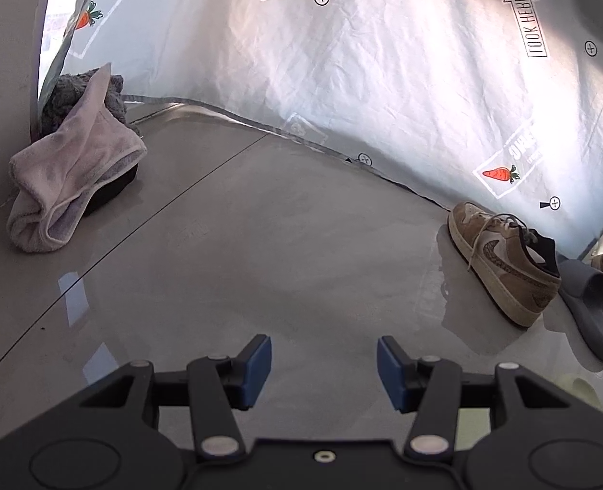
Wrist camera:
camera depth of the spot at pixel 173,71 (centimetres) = 51.9
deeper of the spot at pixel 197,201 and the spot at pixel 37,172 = spot at pixel 197,201
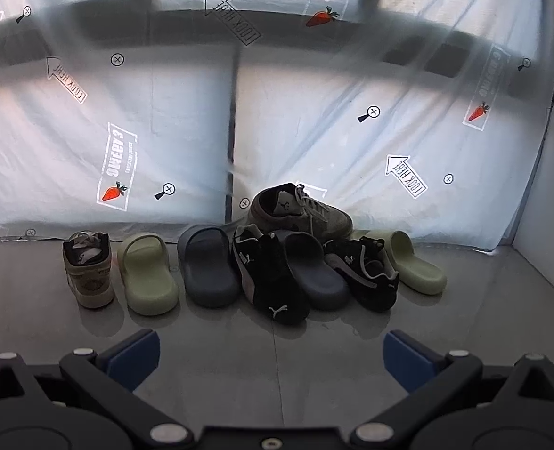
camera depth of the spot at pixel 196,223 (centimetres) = 83.1
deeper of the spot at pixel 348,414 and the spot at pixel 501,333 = spot at pixel 501,333
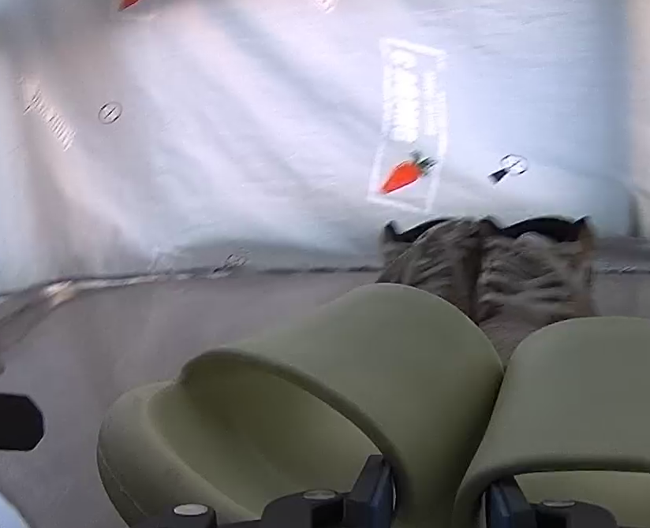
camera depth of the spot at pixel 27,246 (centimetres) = 87.9
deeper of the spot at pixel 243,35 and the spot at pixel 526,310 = spot at pixel 243,35
